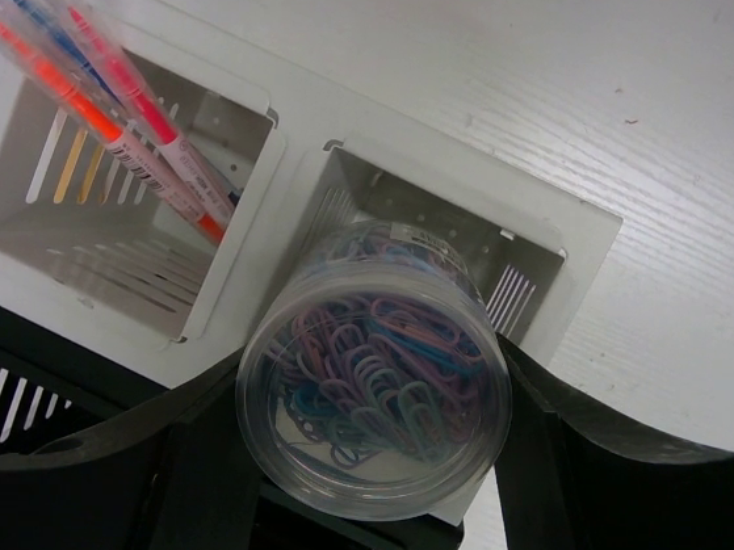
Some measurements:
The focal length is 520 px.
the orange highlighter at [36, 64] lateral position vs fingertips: 0.099 m left
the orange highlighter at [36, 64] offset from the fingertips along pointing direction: 0.061 m
